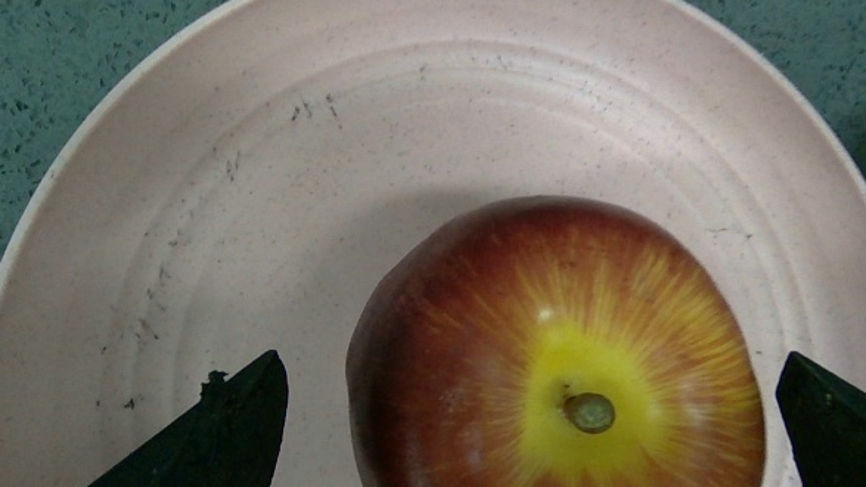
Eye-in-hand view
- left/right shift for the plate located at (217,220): Left 7 cm.
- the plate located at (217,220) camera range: 15 cm.
